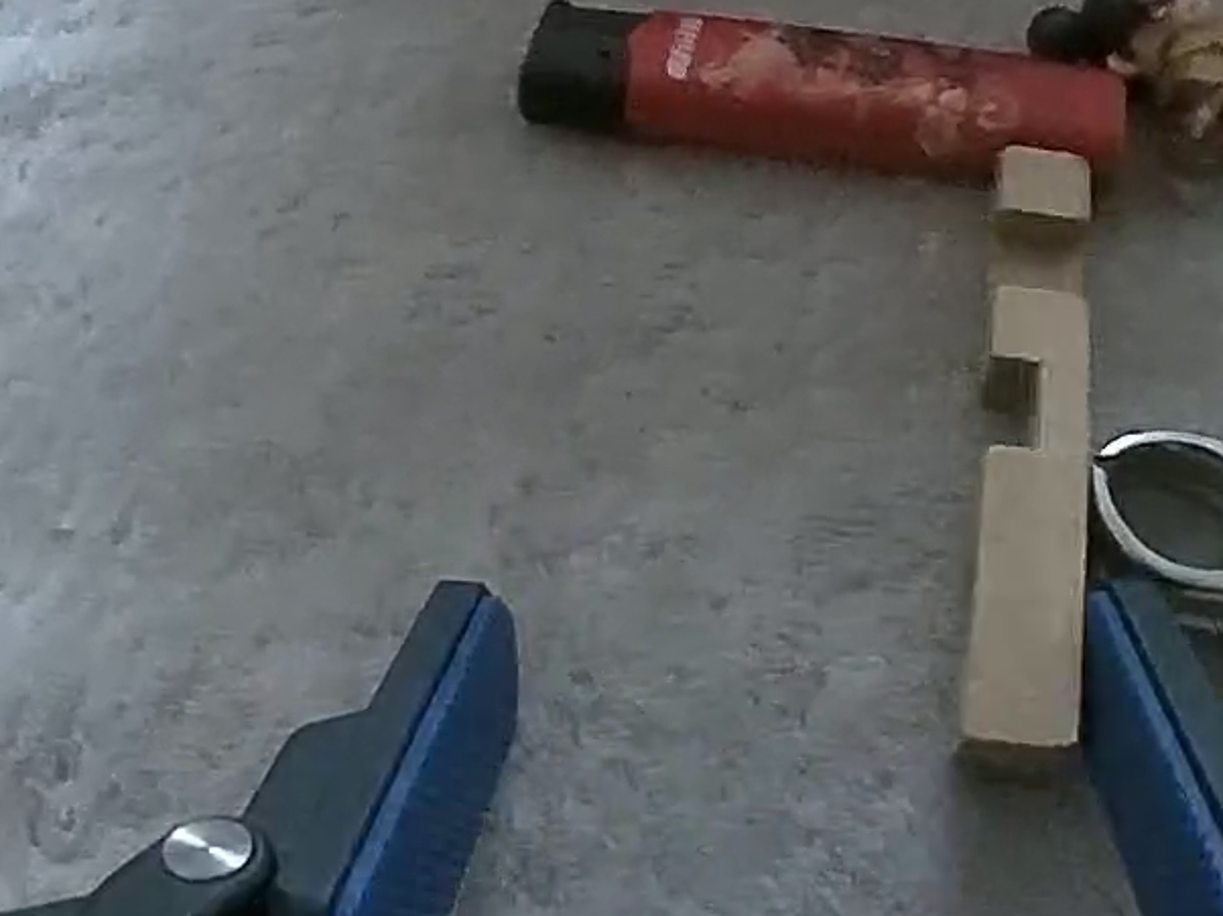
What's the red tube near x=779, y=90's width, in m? Around 0.018 m across.
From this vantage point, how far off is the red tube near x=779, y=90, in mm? The camera is 163 mm from the red tube near x=779, y=90.
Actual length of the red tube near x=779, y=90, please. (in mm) Looks like 81 mm.
